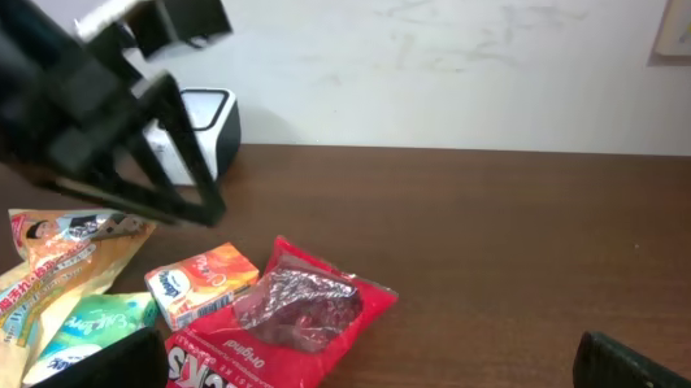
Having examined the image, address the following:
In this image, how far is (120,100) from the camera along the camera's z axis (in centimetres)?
19.0

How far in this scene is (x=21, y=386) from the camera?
26.1 cm

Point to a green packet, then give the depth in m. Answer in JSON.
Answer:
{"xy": [87, 328], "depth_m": 0.290}

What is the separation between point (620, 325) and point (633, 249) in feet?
0.386

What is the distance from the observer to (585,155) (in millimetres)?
594

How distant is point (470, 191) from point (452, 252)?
0.425 ft

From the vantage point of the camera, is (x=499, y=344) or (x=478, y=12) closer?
(x=499, y=344)

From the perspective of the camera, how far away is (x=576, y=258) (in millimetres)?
388

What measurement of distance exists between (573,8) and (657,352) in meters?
0.417

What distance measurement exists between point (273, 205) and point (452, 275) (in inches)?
8.68

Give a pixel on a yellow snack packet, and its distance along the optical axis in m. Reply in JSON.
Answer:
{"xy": [48, 257], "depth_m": 0.332}

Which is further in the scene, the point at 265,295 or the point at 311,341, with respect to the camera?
the point at 265,295

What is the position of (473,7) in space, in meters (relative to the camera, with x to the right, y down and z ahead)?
(0.162, -0.237, 0.525)

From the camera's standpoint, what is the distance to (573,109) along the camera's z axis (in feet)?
1.883

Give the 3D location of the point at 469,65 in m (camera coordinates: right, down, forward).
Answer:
(0.168, -0.174, 0.561)

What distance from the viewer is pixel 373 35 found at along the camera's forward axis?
0.557 m

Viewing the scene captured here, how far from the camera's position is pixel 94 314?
0.301 m

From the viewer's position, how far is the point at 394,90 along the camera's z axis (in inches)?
23.23

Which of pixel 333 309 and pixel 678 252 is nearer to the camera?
pixel 333 309
